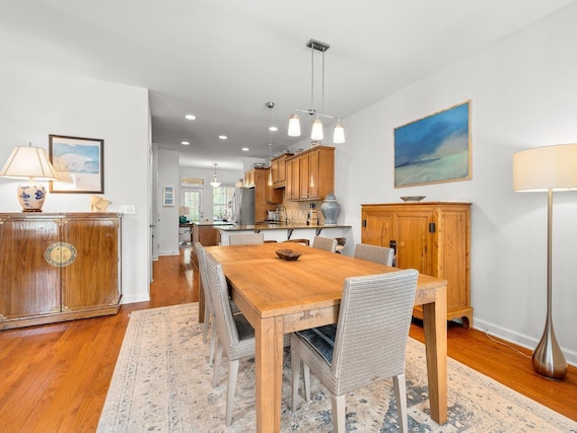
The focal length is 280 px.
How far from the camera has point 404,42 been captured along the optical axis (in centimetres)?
247

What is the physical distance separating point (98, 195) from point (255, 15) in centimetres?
271

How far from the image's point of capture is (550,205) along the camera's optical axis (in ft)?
6.06

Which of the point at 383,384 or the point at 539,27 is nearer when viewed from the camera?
the point at 383,384

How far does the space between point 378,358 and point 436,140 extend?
2629 mm

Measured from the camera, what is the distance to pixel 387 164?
12.2ft

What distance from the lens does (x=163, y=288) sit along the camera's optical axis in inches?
166

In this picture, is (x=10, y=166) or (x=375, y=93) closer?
(x=10, y=166)

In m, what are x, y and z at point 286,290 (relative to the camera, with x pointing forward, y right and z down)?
(1.36, -0.01, 0.36)

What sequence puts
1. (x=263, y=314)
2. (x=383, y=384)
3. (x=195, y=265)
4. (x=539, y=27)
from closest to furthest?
1. (x=263, y=314)
2. (x=383, y=384)
3. (x=539, y=27)
4. (x=195, y=265)

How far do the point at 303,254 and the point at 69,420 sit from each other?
179cm

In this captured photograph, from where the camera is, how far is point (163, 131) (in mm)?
5547

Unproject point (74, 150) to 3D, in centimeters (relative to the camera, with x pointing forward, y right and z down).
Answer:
(332, -247, -77)

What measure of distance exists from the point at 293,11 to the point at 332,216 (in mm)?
3106

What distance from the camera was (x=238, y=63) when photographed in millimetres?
2926

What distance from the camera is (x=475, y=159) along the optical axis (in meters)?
2.63

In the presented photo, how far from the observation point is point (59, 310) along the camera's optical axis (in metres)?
2.93

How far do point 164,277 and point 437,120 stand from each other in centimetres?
476

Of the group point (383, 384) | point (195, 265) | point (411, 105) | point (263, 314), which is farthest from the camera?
point (195, 265)

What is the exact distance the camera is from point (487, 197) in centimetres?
254

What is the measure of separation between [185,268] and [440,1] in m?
5.55

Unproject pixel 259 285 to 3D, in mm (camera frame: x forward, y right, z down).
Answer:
(1459, -151, 362)

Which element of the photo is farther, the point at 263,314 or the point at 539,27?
the point at 539,27
